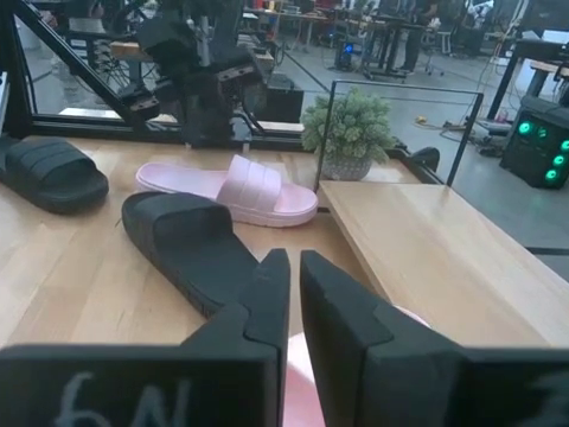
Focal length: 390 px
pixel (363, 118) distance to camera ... 0.595 meters
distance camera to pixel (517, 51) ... 3.739 meters
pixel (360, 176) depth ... 0.637 meters
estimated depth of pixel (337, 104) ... 0.607 meters
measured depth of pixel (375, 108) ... 0.606 meters
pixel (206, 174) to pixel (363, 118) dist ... 0.252 meters
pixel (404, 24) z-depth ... 4.483 meters
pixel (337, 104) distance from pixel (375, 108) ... 0.059 meters
